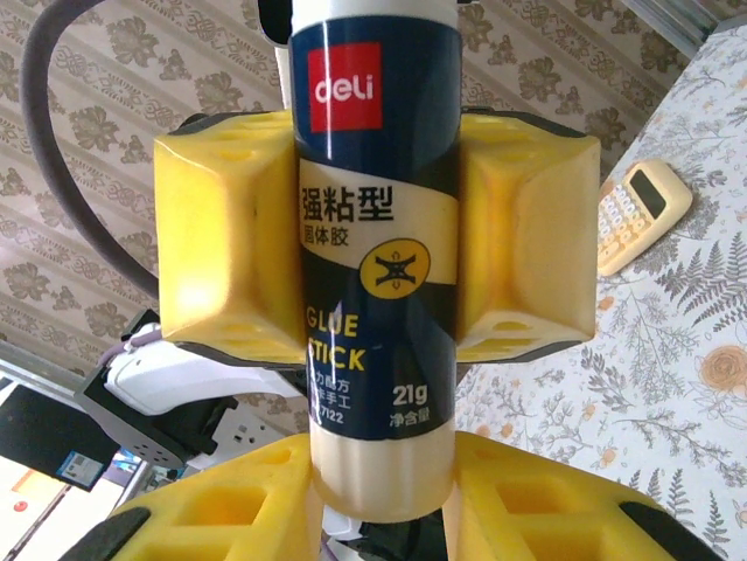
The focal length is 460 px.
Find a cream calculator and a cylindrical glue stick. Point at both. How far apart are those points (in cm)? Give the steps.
Cream calculator: pixel (639, 210), depth ≈ 53.8 cm
Cylindrical glue stick: pixel (377, 63), depth ≈ 5.6 cm
Gap in the image plane ≈ 31.7 cm
Depth gap = 53.8 - 5.6 = 48.2 cm
Distance = sqrt(gap in the image plane^2 + depth gap^2) = sqrt(31.7^2 + 48.2^2) = 57.7 cm
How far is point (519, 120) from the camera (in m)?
0.09
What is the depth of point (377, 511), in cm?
7.0
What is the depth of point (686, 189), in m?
0.50
